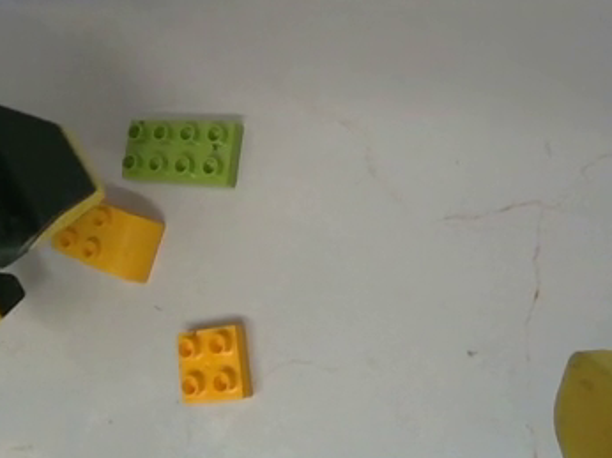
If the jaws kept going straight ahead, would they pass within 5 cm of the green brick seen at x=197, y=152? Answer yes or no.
No.

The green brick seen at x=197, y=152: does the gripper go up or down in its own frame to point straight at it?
Down.

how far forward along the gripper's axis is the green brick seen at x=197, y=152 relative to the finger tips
Roughly 23.6 cm.

